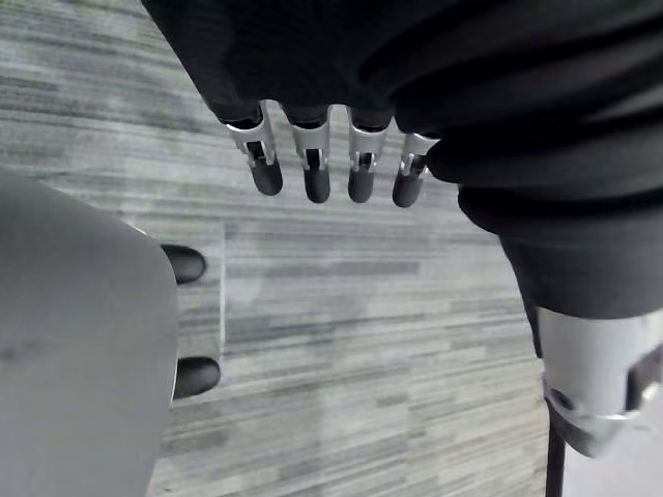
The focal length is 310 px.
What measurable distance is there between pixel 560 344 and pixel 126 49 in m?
0.718

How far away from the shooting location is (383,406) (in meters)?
0.744

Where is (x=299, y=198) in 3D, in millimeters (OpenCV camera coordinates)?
(-81, -120, 633)

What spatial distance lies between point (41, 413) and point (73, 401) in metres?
0.012

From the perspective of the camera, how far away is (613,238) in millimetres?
55

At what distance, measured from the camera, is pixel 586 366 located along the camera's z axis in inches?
3.26

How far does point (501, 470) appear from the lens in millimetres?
946

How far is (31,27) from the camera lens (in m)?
0.477

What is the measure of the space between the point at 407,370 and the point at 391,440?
171 mm

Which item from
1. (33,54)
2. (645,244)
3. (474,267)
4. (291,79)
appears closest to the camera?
(645,244)

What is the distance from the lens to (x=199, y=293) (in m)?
0.566

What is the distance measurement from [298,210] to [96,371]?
20.39 inches

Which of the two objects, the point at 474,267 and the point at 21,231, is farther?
the point at 474,267

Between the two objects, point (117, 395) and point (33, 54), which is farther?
point (33, 54)

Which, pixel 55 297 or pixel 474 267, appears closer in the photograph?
pixel 55 297

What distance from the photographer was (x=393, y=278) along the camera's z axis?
0.735m

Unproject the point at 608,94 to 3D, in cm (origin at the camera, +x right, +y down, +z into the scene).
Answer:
(3.9, -2.3, 4.5)

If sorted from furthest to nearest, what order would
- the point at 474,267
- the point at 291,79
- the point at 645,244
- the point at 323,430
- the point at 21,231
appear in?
the point at 474,267, the point at 323,430, the point at 21,231, the point at 291,79, the point at 645,244

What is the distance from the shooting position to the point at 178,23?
6.7 cm

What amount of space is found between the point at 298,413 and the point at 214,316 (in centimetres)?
27.3

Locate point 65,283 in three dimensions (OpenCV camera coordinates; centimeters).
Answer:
(-11.3, 1.1, 13.0)

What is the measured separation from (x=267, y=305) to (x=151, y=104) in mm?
411

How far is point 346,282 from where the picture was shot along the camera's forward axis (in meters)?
0.684
